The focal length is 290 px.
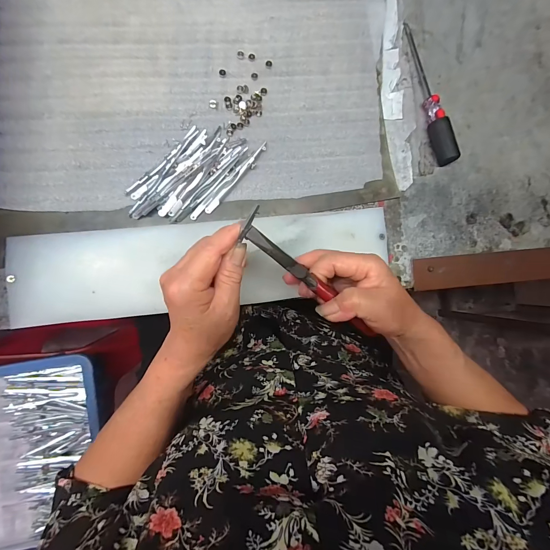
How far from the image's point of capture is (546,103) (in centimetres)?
38.5

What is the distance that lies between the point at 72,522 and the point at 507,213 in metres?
0.55

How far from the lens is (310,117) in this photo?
1.142 ft

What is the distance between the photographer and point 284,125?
0.34 m

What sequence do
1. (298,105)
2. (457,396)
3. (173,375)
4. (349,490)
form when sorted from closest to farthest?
1. (349,490)
2. (173,375)
3. (457,396)
4. (298,105)

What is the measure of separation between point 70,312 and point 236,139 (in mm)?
261

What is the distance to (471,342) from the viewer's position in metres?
1.08

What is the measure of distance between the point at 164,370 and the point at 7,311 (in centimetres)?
19.8

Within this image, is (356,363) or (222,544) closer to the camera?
(222,544)

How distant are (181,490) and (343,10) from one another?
506 mm

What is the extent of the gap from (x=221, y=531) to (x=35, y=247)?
0.31 m

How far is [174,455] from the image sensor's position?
9.56 inches

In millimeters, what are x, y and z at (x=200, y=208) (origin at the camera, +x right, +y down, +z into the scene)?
(-83, -75, 327)

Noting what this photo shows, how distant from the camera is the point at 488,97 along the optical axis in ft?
1.25

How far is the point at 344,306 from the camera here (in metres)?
0.23

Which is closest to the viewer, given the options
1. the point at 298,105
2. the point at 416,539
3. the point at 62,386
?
the point at 416,539

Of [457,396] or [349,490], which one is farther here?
[457,396]

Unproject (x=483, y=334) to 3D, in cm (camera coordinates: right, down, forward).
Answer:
(77.6, 22.1, 109.4)

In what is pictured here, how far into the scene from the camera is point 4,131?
12.33 inches

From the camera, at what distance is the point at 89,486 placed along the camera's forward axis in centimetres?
25.0

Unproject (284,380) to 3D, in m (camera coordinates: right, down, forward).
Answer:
(0.009, 0.109, 0.303)

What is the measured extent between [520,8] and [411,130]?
0.774ft
